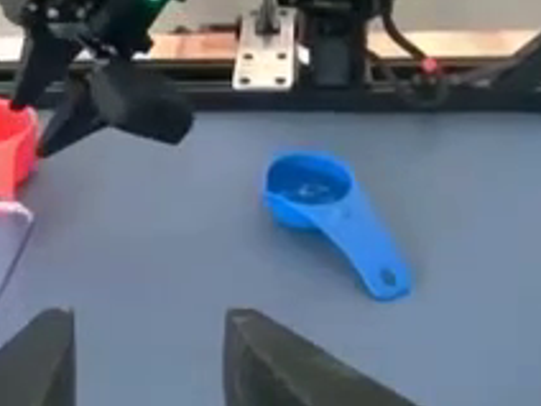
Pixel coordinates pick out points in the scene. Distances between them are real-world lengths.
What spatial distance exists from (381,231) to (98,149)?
25.3cm

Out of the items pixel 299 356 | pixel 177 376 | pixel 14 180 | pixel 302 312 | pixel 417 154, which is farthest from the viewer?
pixel 417 154

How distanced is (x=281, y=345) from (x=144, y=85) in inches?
15.91

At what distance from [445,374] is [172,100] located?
215mm

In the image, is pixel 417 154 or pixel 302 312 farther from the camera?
pixel 417 154

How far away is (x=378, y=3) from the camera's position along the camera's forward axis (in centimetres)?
71.2

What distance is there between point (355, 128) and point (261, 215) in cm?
15.3

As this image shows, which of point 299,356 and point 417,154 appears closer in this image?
point 299,356

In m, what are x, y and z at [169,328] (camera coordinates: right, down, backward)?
(-0.061, 0.075, -0.496)

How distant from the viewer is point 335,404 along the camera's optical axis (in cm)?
8.1

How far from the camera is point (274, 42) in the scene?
2.662 feet

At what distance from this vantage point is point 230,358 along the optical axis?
101 millimetres

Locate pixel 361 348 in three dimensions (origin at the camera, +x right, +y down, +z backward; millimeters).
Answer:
(48, 82, -490)

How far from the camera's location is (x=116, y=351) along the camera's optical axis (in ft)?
1.561

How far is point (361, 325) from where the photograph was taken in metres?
0.504

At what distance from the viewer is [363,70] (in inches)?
29.22

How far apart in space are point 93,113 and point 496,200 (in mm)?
289

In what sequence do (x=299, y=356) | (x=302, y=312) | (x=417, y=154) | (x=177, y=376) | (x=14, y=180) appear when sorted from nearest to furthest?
1. (x=299, y=356)
2. (x=177, y=376)
3. (x=302, y=312)
4. (x=14, y=180)
5. (x=417, y=154)

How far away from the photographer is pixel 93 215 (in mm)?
592

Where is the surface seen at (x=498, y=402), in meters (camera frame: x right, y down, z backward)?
(0.112, 0.102, -0.460)

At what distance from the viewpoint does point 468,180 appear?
64.5 cm

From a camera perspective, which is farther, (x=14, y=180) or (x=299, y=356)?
(x=14, y=180)

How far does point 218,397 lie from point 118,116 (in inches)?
6.58
